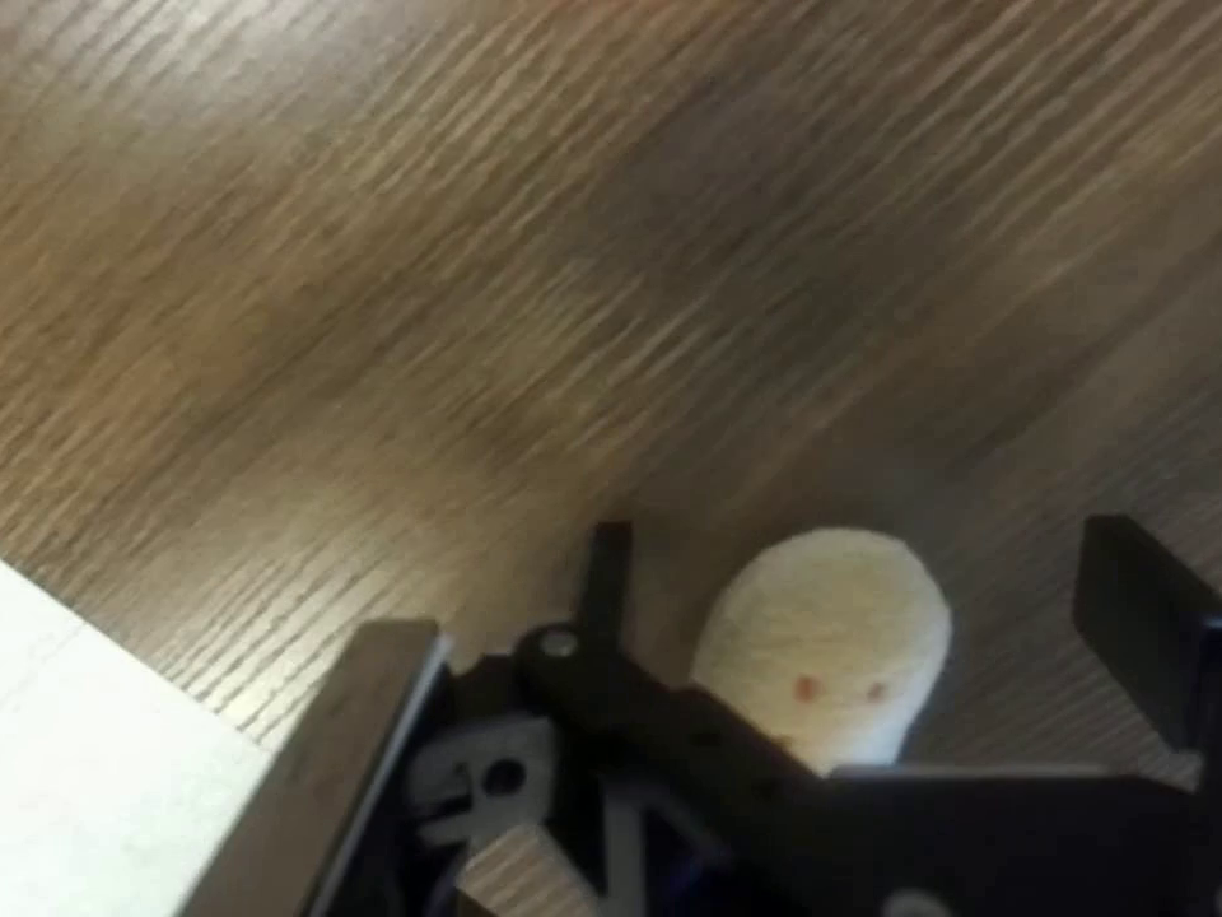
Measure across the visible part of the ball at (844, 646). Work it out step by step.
Physical size: about 3.9 cm
Edges: (740, 573), (925, 703)
Size in the image = sqrt((925 - 740)^2 + (703 - 573)^2) = 226 px
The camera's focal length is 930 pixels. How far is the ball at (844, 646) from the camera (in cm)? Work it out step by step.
Distance from the camera = focal length * physical size / size in the image = 930 * 3.9 / 226 = 16.0 cm
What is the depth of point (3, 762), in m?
0.182
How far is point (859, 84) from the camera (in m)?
0.138
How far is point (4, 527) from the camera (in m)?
0.162
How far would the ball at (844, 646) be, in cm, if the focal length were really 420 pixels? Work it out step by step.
Distance from the camera = focal length * physical size / size in the image = 420 * 3.9 / 226 = 7.2 cm
